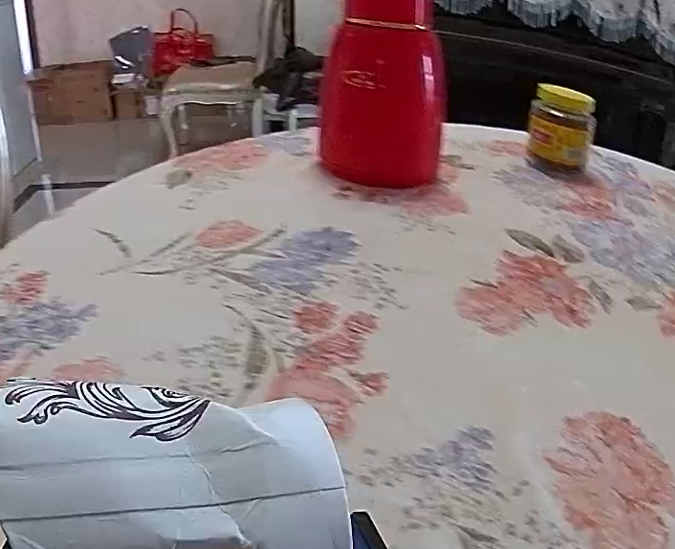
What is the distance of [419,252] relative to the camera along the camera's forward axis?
49.2 centimetres

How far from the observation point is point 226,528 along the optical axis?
8.9cm

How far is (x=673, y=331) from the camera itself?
438 mm

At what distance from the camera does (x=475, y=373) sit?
1.178ft

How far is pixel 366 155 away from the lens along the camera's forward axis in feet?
1.99

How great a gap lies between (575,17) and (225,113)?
1812 mm

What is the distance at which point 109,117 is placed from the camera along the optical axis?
366.4 centimetres

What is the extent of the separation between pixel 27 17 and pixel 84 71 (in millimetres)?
651

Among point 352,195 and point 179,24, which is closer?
point 352,195

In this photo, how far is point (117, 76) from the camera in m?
3.57

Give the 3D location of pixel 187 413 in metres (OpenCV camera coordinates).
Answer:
(-0.027, 0.025, 0.101)

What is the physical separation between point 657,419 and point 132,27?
4050 millimetres

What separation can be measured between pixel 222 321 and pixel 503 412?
0.612 feet

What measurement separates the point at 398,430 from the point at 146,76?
3.78m

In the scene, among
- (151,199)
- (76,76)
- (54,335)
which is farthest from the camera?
(76,76)

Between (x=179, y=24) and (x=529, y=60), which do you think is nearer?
(x=529, y=60)

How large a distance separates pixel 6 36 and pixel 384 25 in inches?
116.37

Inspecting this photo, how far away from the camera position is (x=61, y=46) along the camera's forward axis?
3626 millimetres

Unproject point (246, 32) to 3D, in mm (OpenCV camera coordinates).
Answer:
(-524, -1630, 3699)

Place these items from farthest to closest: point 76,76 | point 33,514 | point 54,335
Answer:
1. point 76,76
2. point 54,335
3. point 33,514

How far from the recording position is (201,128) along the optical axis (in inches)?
121.64

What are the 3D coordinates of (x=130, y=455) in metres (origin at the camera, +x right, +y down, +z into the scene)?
(-0.035, 0.031, 0.093)

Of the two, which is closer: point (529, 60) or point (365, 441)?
point (365, 441)
